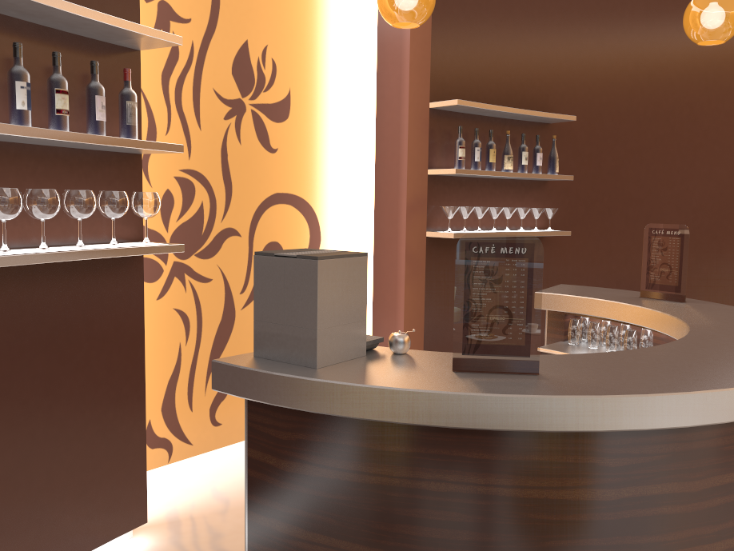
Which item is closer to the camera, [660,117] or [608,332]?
[608,332]

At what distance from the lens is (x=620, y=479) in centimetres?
197

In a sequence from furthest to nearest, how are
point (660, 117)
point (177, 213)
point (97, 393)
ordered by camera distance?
point (660, 117)
point (177, 213)
point (97, 393)

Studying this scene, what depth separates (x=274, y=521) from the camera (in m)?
2.20

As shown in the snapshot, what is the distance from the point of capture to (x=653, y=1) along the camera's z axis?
5.91m

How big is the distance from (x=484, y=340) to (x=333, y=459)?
1.87ft

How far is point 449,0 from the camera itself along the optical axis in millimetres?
4810

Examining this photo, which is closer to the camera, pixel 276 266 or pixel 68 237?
pixel 276 266

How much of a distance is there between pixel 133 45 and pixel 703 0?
2.91 meters

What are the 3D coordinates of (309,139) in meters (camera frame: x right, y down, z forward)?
(-0.41, -0.96, 4.99)

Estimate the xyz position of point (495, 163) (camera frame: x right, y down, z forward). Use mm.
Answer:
(910, -794, 5017)

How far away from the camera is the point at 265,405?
7.17 feet

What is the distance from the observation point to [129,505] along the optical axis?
322cm

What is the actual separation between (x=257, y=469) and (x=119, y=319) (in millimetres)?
1205

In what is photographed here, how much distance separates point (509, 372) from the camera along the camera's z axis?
83.6 inches

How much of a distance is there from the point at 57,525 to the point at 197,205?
6.74 ft

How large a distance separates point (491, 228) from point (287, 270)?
3334 millimetres

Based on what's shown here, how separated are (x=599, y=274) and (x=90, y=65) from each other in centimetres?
449

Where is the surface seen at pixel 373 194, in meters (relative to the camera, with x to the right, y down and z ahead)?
(0.05, -0.64, 5.57)

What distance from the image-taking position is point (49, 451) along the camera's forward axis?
2819 millimetres

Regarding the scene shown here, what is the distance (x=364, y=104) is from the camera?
5.40m

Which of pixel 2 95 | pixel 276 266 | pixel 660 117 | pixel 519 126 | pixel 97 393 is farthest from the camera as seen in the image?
pixel 660 117

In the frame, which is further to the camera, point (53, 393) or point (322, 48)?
point (322, 48)
